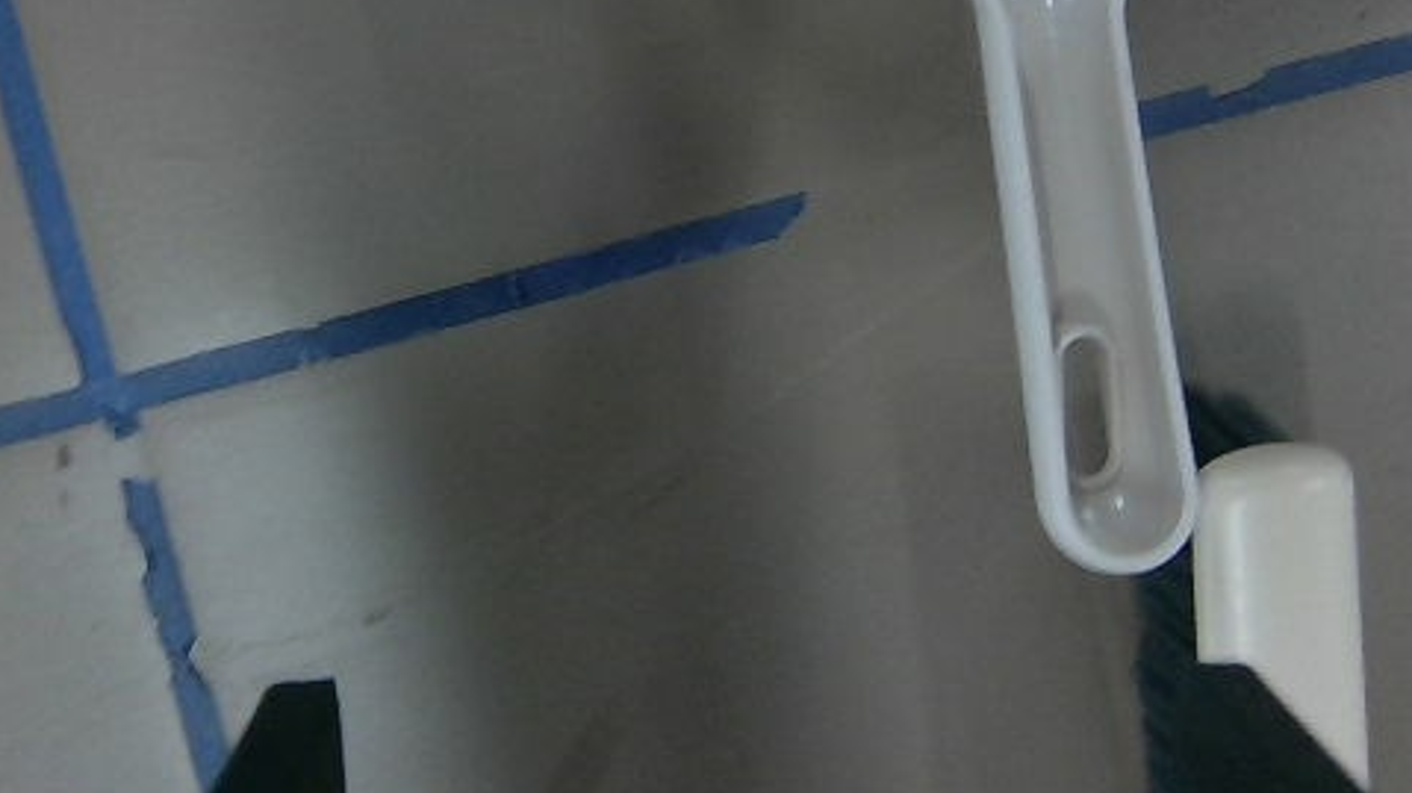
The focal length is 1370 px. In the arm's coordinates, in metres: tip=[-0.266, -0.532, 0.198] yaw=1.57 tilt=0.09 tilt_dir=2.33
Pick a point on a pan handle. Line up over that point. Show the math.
Pan handle: at (1109, 440)
Where the gripper would land: (646, 399)
Gap right in the image ≈ 0.092 m
Gap up in the image ≈ 0.002 m
Image right, in the arm's axes = (cos(yaw), sin(yaw)) = (cos(1.57), sin(1.57)) = (0.001, 1.000)
Image up, in the arm's axes = (-sin(yaw), cos(yaw)) = (-1.000, 0.001)
Move = gap right × image right + gap up × image up = 0.092 × (0.001, 1.000) + 0.002 × (-1.000, 0.001) = (-0.002, 0.092) m
Target = tip + move = (-0.266, -0.532) + (-0.002, 0.092) = (-0.268, -0.440) m
Distance to move = √((-0.002)² + 0.092²) = 0.092 m
Lined up already (within 0.02 m)? 0.092 ≥ 0.02, so no
